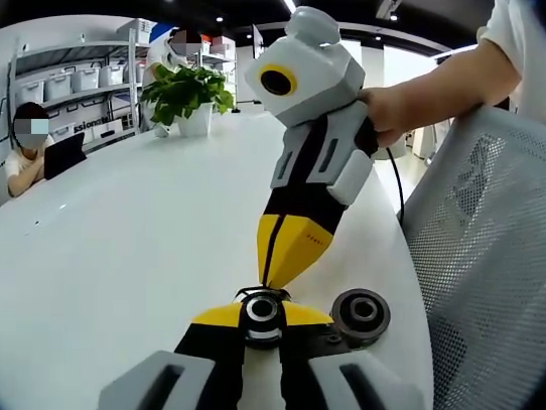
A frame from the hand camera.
the white tabletop at pixel (134, 254) depth value - 187 millimeters
point-to-point distance the white tabletop at pixel (134, 254)–pixel (214, 320) - 158 millimeters
proximity winner pixel (180, 294) vs pixel (214, 320) - pixel (214, 320)
measured distance pixel (196, 202) to pixel (175, 274) - 135 millimeters
camera range gap pixel (164, 94) over pixel (175, 274) - 453 millimeters
range pixel (237, 197) to pixel (377, 335) - 244 millimeters
viewer distance to pixel (196, 202) - 286 millimeters
